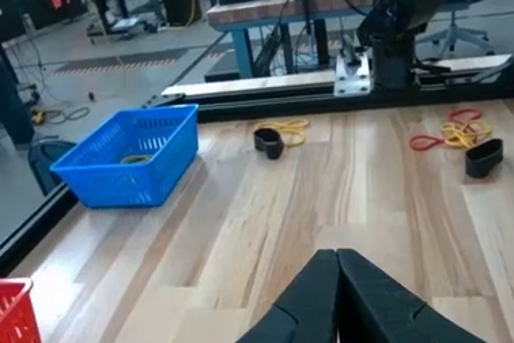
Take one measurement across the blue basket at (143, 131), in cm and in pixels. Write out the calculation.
Real span ~ 14.4 cm
Edge pixels: (57, 161), (194, 154)
Apparent span = sqrt((194 - 57)**2 + (161 - 154)**2) = 137 px
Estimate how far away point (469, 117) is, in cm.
53.2
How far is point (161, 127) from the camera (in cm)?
55.6
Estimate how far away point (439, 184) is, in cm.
42.2
